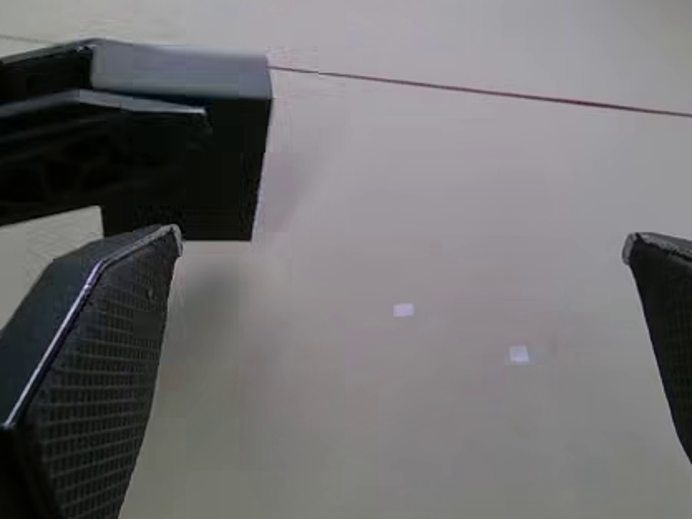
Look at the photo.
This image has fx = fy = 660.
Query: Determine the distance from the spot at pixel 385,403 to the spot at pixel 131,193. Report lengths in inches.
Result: 3.2in
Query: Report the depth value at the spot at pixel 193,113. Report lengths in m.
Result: 0.145m
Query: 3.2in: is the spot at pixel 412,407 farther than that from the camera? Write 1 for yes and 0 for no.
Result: 1
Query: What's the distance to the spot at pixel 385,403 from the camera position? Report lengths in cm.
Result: 16.9cm
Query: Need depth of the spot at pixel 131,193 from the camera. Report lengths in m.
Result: 0.160m
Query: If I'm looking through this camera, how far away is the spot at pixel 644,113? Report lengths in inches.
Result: 8.6in
